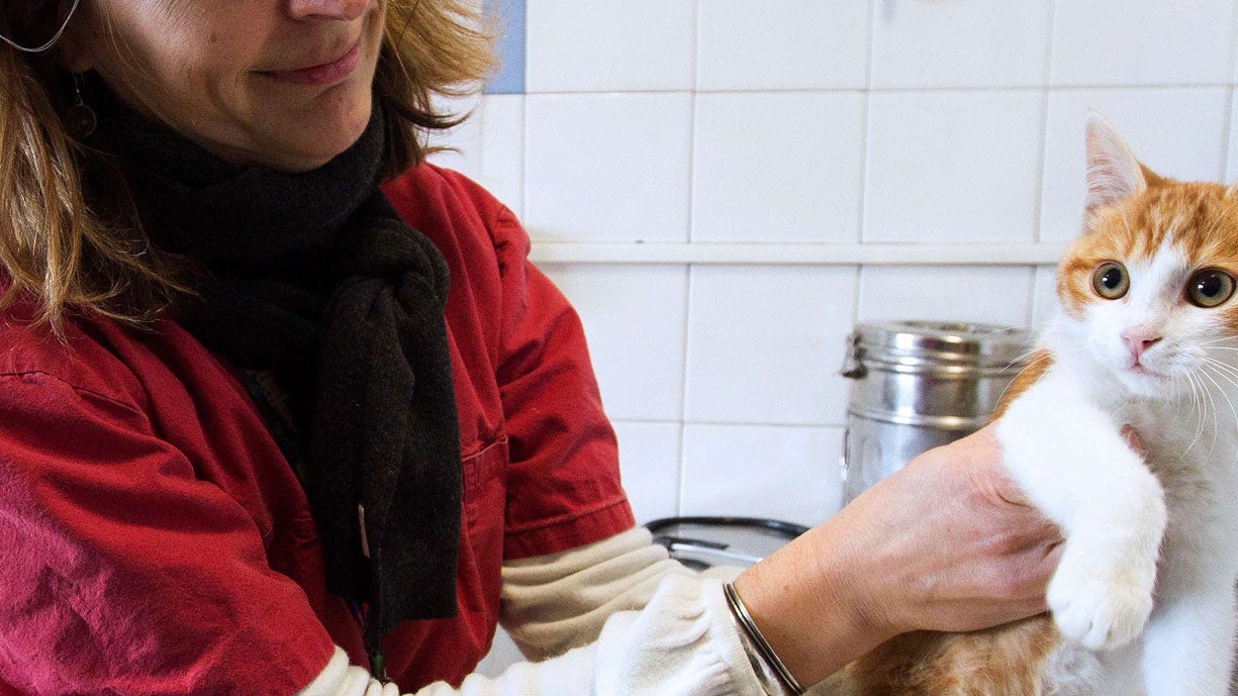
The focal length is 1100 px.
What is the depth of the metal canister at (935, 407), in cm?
128.2
